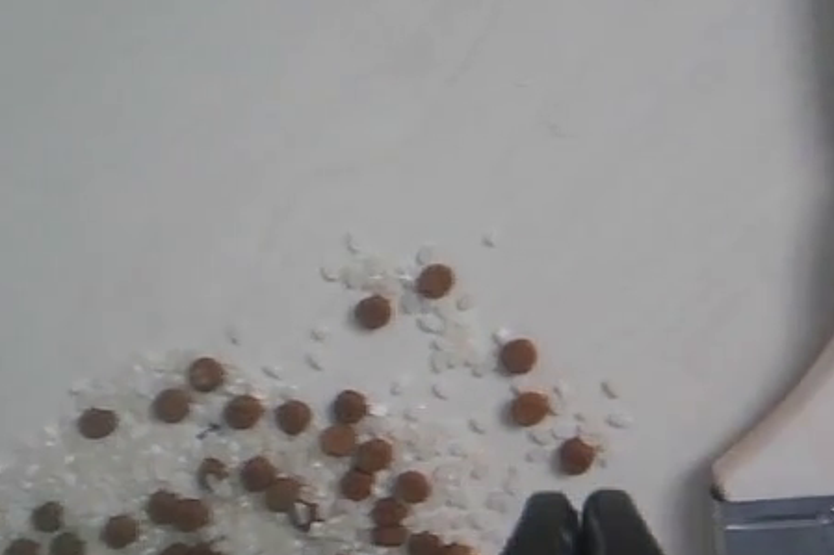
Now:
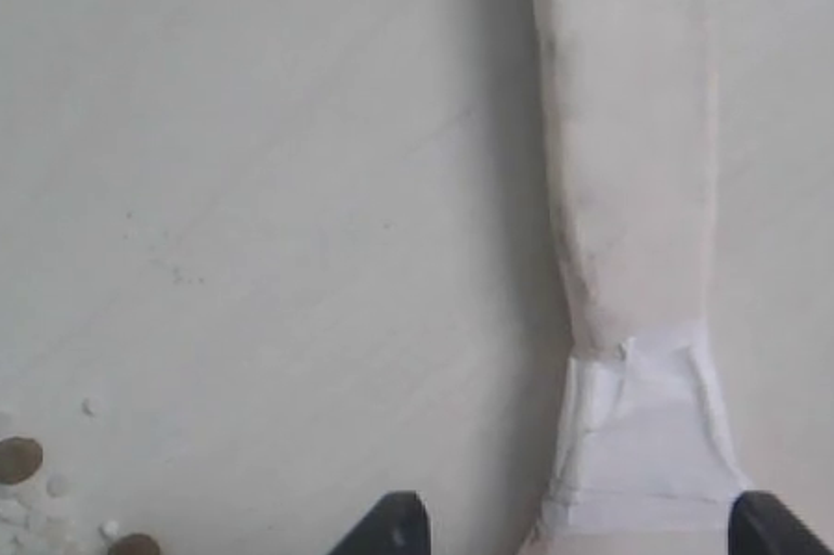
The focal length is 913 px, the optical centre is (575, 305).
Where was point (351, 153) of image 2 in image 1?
[688, 13]
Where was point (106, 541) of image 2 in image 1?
[498, 344]
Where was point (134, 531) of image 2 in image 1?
[519, 337]
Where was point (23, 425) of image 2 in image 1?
[440, 254]
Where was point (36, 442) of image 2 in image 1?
[450, 268]
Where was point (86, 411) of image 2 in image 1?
[484, 238]
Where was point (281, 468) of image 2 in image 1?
[629, 282]
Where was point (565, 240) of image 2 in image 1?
out of view
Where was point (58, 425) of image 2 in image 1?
[463, 251]
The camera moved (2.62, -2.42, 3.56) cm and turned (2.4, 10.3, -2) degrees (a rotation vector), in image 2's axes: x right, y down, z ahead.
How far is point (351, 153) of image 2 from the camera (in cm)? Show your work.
In image 1: (688, 13)
Lens distortion: small
Corrected for the turn = (688, 13) rotated by (-2.4, -10.3, 2) degrees = (532, 58)
Shift in x = 532 - 351 = 181 px
Pixels from centre = 532 - 575 = -43 px
Depth = (focal length * move right - pixels from centre * move ahead) / shift = (913 * 2.62 - (-43) * 3.56) / 181 = (2392.06 - (-153.08)) / 181 = 2545.14 / 181 = 14.1 cm
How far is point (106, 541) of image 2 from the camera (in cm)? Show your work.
In image 1: (498, 344)
Lens distortion: small
Corrected for the turn = (498, 344) rotated by (-2.4, -10.3, 2) degrees = (326, 379)
Shift in x = 326 - 106 = 220 px
Pixels from centre = 326 - 575 = -249 px
Depth = (focal length * move right - pixels from centre * move ahead) / shift = (913 * 2.62 - (-249) * 3.56) / 220 = (2392.06 - (-886.44)) / 220 = 3278.5 / 220 = 14.9 cm
